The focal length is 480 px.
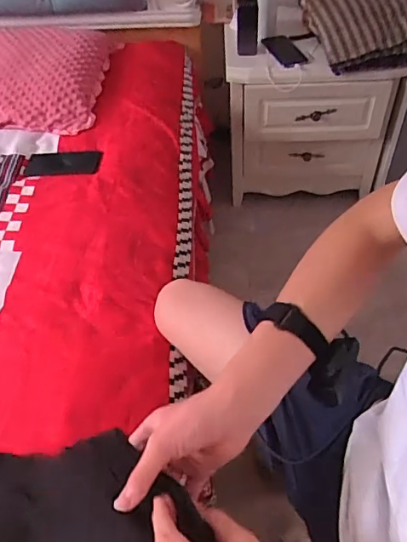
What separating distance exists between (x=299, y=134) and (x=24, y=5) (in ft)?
2.725

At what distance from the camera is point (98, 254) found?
0.926 meters

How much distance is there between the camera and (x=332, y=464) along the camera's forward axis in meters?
0.538

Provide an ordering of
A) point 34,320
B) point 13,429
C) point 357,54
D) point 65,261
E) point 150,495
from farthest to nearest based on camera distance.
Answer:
point 357,54, point 65,261, point 34,320, point 13,429, point 150,495

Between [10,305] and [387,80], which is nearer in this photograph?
[10,305]

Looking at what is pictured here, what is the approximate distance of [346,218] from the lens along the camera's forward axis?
500 mm

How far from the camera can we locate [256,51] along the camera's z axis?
127.8 cm

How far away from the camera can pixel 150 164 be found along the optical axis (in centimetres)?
105.2

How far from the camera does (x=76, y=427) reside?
0.695m

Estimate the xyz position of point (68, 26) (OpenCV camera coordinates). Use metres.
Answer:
(-0.370, -0.672, 1.341)

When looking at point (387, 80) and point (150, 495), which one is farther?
point (387, 80)

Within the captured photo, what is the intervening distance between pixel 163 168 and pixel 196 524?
78.7 cm

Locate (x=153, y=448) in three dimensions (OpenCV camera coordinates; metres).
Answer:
(-0.043, 0.156, 0.425)

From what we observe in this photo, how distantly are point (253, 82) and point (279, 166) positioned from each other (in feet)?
1.038

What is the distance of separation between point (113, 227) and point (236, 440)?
0.627 metres

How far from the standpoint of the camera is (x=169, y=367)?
0.791 metres

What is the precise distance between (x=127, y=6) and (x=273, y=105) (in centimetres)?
53.3

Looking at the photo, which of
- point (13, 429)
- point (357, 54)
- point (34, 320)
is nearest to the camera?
point (13, 429)

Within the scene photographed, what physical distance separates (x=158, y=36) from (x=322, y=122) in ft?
1.725

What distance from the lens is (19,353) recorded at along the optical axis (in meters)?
0.781

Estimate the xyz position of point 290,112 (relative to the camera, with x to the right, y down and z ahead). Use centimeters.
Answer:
(23.2, -42.0, 126.9)

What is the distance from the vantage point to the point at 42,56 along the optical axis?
3.975 feet

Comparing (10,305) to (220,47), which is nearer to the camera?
(10,305)
